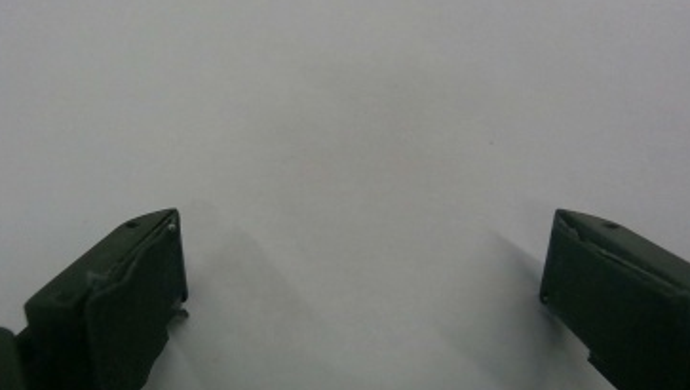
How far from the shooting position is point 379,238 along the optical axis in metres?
0.112

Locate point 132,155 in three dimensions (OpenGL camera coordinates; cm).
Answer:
(-6.4, 1.2, -12.2)

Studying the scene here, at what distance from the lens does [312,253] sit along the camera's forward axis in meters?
0.109

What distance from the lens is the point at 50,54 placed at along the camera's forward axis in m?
0.140

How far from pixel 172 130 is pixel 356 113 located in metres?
0.058

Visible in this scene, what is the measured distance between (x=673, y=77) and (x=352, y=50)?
113 millimetres

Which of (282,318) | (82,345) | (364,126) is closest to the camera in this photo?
(82,345)

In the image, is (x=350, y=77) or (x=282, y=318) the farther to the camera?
(x=350, y=77)

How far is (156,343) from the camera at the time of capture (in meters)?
0.076

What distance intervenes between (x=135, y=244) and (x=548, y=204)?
107 mm

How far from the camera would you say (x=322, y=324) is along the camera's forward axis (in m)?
0.101

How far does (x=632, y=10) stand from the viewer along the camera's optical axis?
16.5 cm

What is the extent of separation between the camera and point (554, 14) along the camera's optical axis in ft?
0.532

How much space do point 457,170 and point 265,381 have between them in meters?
0.078

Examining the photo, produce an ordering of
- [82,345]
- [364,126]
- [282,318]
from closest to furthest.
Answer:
[82,345] → [282,318] → [364,126]

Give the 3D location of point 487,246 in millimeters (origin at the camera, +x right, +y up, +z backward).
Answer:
(38, -14, -113)

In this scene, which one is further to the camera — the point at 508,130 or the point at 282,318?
the point at 508,130

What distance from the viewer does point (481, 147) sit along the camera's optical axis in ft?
0.422

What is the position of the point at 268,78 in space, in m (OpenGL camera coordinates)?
(-0.026, 0.039, -0.138)

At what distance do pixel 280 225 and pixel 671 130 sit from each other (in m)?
0.127

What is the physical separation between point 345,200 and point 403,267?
25 mm

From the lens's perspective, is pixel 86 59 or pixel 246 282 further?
pixel 86 59

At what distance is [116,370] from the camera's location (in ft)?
0.207
